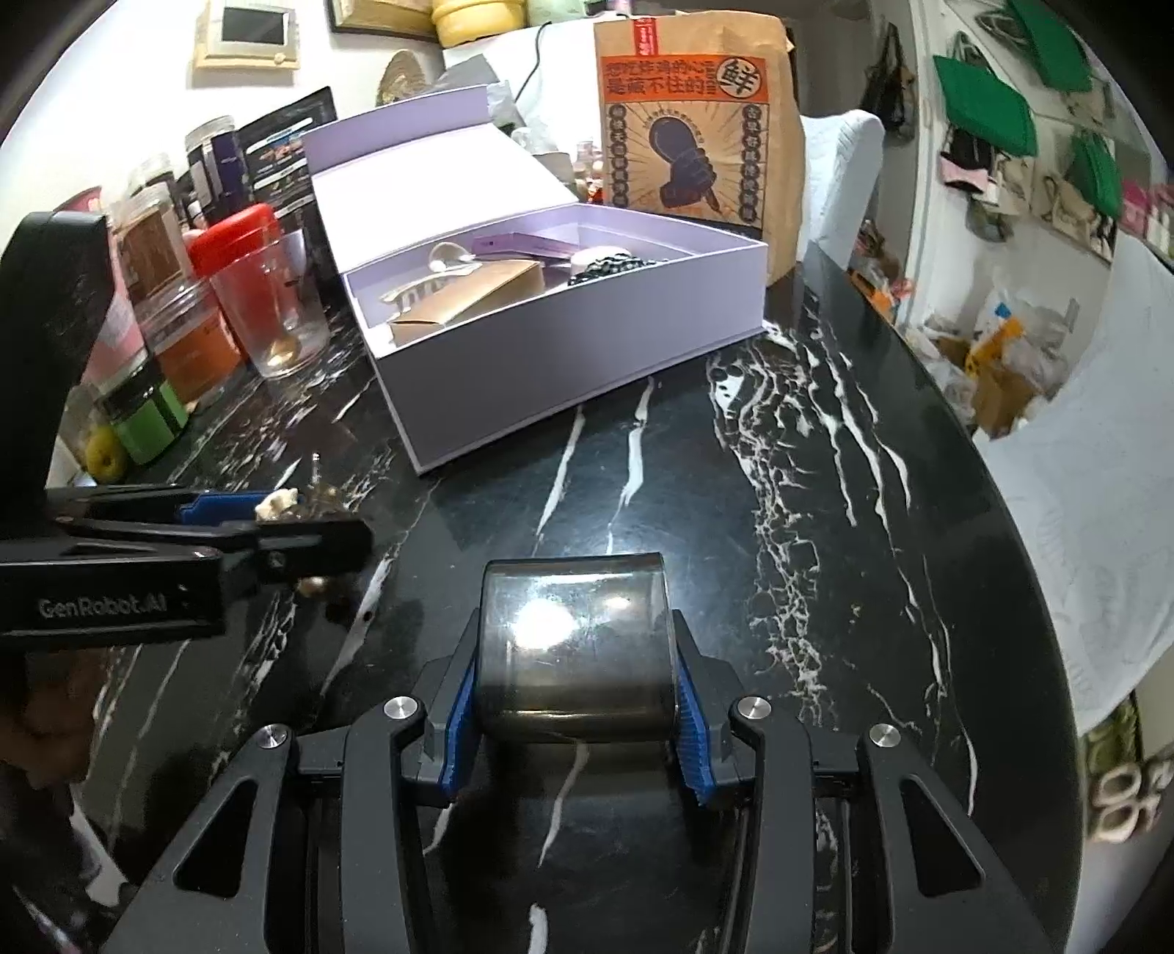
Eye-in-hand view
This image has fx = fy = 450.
The camera sees the smoky translucent curved block at (577,638) at a depth of 0.093 meters.
Measured from the camera, the brown paper bag at (690,132) is 0.250 meters away.
Width-wise, the smoky translucent curved block at (577,638) comes in at 0.043 meters.
